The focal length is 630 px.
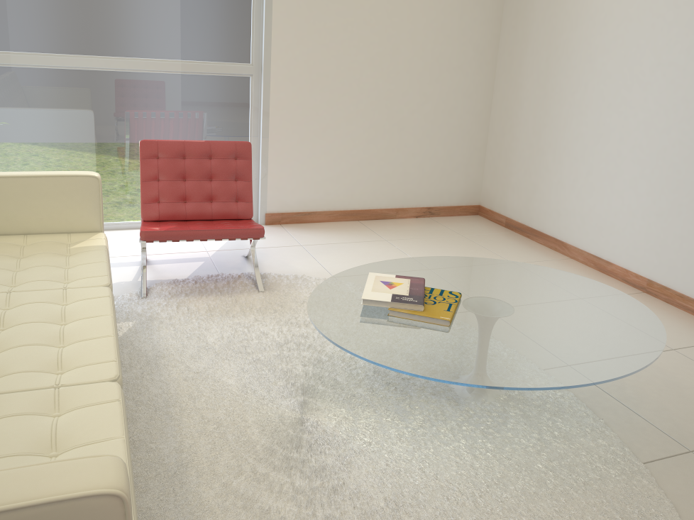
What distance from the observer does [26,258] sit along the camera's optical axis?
282 cm

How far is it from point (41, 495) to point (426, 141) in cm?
482

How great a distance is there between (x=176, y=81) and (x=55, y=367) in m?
3.12

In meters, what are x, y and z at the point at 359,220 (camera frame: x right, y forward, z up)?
(0.11, 5.44, 0.34)

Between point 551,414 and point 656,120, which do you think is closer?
point 551,414

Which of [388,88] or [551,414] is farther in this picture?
[388,88]

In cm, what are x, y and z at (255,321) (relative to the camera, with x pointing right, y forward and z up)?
(-48, 336, -33)

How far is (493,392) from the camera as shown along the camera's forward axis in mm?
2799

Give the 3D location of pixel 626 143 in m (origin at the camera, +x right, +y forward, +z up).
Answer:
(1.89, 4.21, 0.79)

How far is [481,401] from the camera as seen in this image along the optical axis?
2.74 m

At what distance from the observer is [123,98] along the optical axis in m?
4.50

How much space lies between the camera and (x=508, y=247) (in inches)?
195

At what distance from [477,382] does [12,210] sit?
2.38 metres

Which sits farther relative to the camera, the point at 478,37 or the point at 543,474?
the point at 478,37

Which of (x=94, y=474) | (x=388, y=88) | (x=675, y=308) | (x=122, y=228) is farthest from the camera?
(x=388, y=88)

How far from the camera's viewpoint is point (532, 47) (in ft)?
16.4

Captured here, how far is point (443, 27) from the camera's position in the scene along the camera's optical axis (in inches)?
203

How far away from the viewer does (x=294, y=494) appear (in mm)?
2124

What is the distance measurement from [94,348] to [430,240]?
3317mm

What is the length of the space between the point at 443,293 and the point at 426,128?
2966mm

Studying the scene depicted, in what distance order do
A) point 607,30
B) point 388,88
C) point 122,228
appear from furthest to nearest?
1. point 388,88
2. point 122,228
3. point 607,30

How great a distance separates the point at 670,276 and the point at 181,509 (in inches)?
130

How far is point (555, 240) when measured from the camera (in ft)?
16.2
